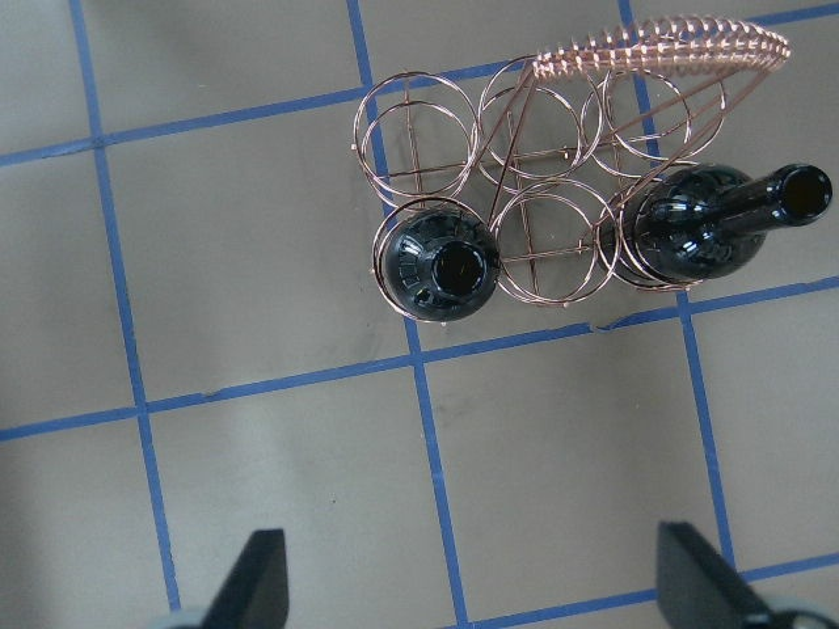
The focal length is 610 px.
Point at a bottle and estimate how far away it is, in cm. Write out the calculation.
Pixel: (698, 223)
Edge pixels: (723, 165), (723, 274)
Span in pixels = 274 - 165 = 109 px
Real span ≈ 6.5 cm
Depth = focal length * real span / span in pixels = 610 * 6.5 / 109 = 36.4 cm
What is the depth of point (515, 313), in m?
0.533
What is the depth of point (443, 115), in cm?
53.4
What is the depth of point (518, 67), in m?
0.535
